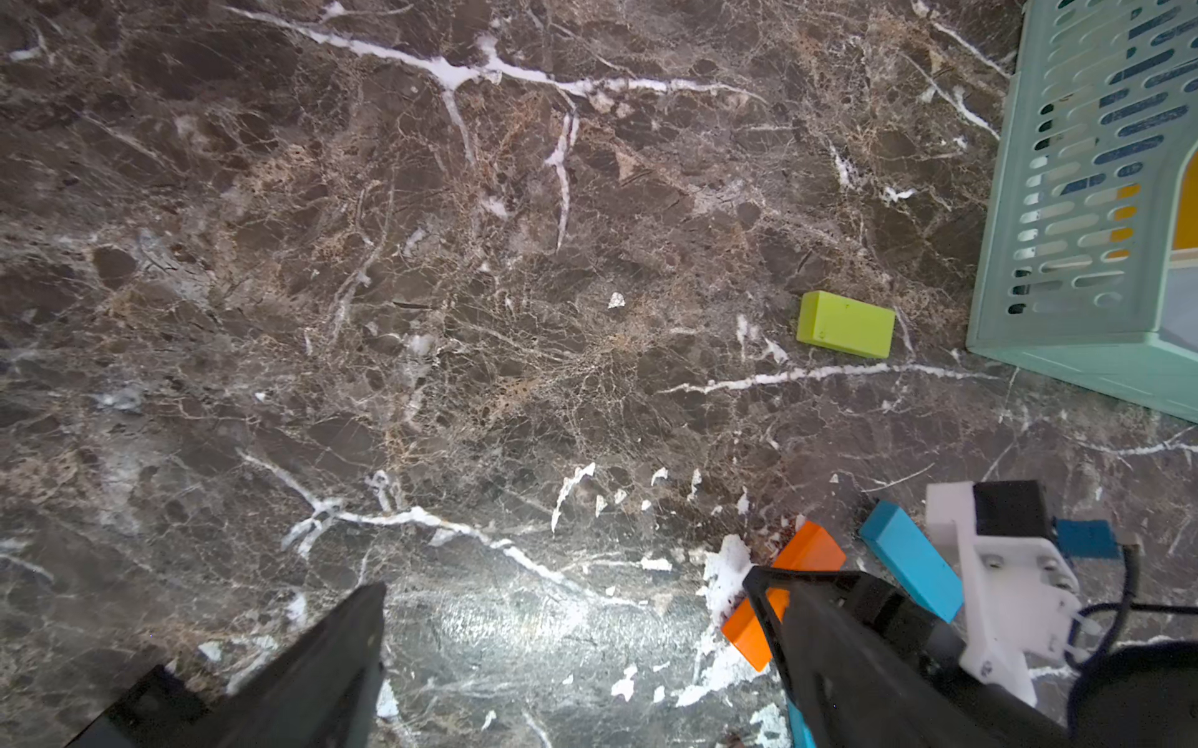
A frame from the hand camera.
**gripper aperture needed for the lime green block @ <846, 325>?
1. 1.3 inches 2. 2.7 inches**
1.

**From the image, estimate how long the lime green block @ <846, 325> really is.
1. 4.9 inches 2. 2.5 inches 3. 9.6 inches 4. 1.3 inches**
2.

